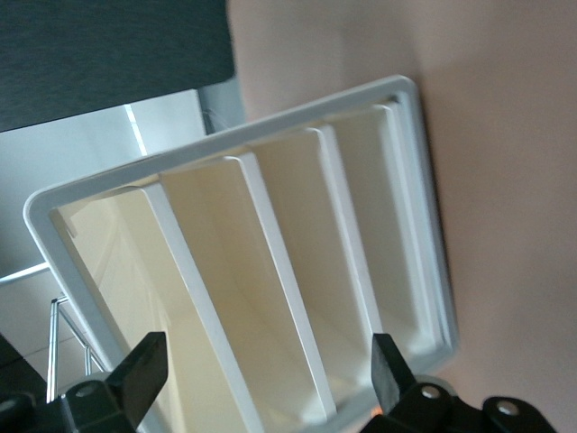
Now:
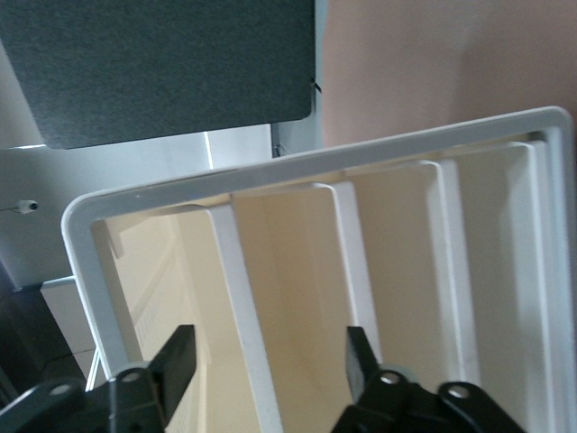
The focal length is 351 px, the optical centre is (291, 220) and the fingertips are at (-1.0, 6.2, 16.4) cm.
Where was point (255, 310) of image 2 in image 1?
[199, 273]
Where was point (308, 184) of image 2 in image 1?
[220, 158]
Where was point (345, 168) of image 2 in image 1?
[246, 142]
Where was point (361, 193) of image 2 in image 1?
[263, 160]
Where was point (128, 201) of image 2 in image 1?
[74, 191]
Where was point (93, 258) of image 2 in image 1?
[56, 240]
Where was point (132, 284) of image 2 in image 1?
[89, 257]
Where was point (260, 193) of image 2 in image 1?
[183, 169]
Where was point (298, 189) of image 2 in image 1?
[213, 163]
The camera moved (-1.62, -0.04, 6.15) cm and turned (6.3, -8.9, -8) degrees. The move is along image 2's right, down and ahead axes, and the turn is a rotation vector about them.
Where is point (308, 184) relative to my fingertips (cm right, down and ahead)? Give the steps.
Match in image 1: (220, 158)
Lens distortion: small
With the camera's turn undone = (220, 158) rotated by (-6.3, 8.9, 8) degrees = (282, 193)
Parallax in x = 282 - 308 = -26 px
Pixels from centre = 282 - 291 = -9 px
Depth = (focal length * move right - pixels from centre * move ahead) / parallax = (351 * (-1.62) - (-9) * 6.15) / (-26) = (-568.62 - (-55.35)) / (-26) = -513.27 / (-26) = 19.7 cm
Right of the camera = (x - centre x) * depth / focal length = (308 - 291) * 19.7 / 351 = 1.0 cm
Down from the camera = (y - centre y) * depth / focal length = (184 - 220) * 19.7 / 351 = -2.0 cm
From the fingertips = (right, down, depth) - fingertips = (1.0, -2.0, 19.7) - (-1.0, 6.2, 16.4) = (2.0, -8.2, 3.3) cm
Would the fingertips close on that exact spot? no
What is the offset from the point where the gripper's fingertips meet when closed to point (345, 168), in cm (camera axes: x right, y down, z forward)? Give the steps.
Match in image 1: (246, 142)
Lens distortion: small
With the camera's turn undone = (246, 142) rotated by (-6.3, 8.9, 8) degrees = (309, 180)
Parallax in x = 309 - 345 = -36 px
Pixels from centre = 309 - 291 = 18 px
Depth = (focal length * move right - pixels from centre * move ahead) / parallax = (351 * (-1.62) - 18 * 6.15) / (-36) = (-568.62 - 110.7) / (-36) = -679.32 / (-36) = 18.9 cm
Right of the camera = (x - centre x) * depth / focal length = (345 - 291) * 18.9 / 351 = 2.9 cm
Down from the camera = (y - centre y) * depth / focal length = (168 - 220) * 18.9 / 351 = -2.8 cm
From the fingertips = (right, down, depth) - fingertips = (2.9, -2.8, 18.9) - (-1.0, 6.2, 16.4) = (3.9, -9.0, 2.5) cm
Would the fingertips close on that exact spot? no
